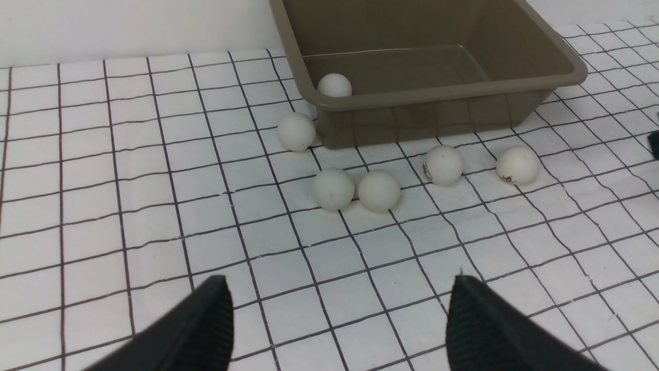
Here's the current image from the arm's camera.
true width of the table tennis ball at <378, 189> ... 4.0 centimeters
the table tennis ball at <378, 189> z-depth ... 43.1 centimeters
